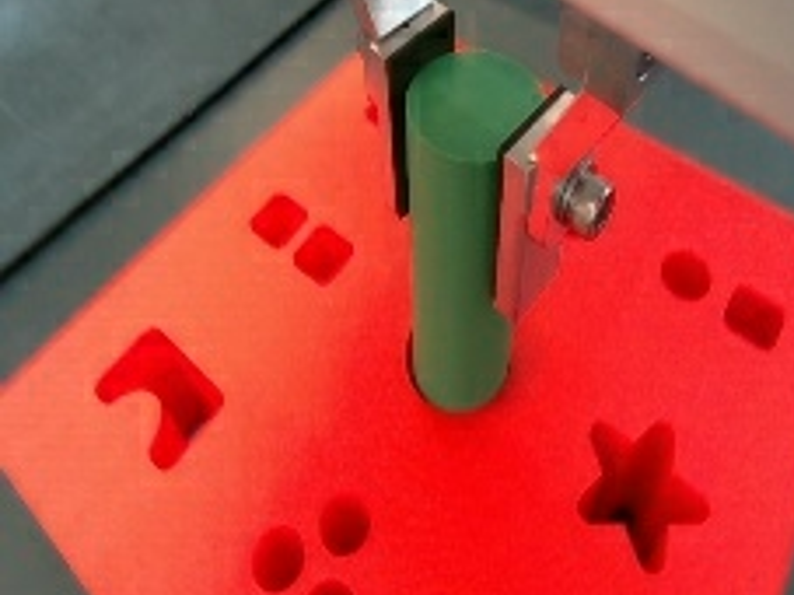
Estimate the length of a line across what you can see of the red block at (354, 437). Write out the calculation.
Actual size ~ 24.1 cm
Edge pixels: (47, 350), (787, 561)
Size in pixels = sqrt((787 - 47)**2 + (561 - 350)**2) = 769 px
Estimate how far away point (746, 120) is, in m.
0.308
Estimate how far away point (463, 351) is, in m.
0.155
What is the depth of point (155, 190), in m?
0.289
